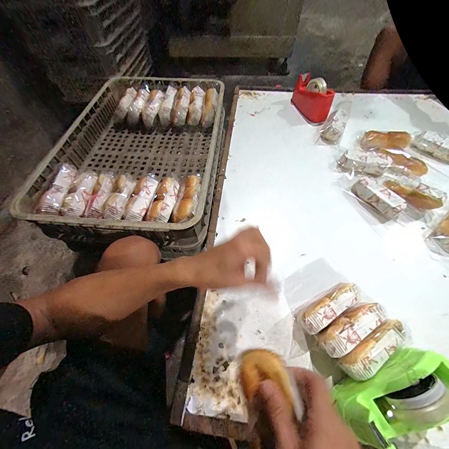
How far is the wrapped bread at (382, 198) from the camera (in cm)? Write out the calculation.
Opposite edges: (357, 180), (400, 213)
True size ≈ 15.7 cm
Size in the image = √((400 - 357)² + (213 - 180)²) = 54 px
Focal length ≈ 190 px
Depth = focal length · true size / size in the image = 190 · 15.7 / 54 = 55.2 cm
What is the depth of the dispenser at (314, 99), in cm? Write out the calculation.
Opposite edges: (321, 78), (306, 121)
True size ≈ 18.9 cm
Size in the image = √((321 - 306)² + (121 - 78)²) = 46 px
Depth = focal length · true size / size in the image = 190 · 18.9 / 46 = 78.1 cm
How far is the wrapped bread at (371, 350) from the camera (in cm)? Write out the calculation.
Opposite edges: (346, 374), (403, 327)
True size ≈ 14.3 cm
Size in the image = √((403 - 346)² + (374 - 327)²) = 74 px
Depth = focal length · true size / size in the image = 190 · 14.3 / 74 = 36.7 cm
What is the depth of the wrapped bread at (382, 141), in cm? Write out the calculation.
Opposite edges: (360, 140), (411, 140)
True size ≈ 17.9 cm
Size in the image = 411 - 360 = 51 px
Depth = focal length · true size / size in the image = 190 · 17.9 / 51 = 66.7 cm
